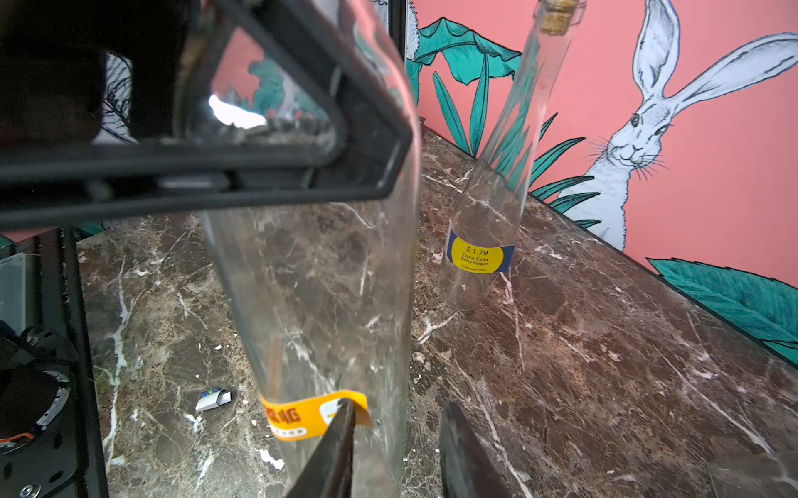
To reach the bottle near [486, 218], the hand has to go right.
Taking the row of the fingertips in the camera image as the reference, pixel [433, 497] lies below it.
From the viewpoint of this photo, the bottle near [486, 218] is 28 centimeters away.
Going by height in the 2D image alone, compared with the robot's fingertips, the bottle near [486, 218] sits higher.
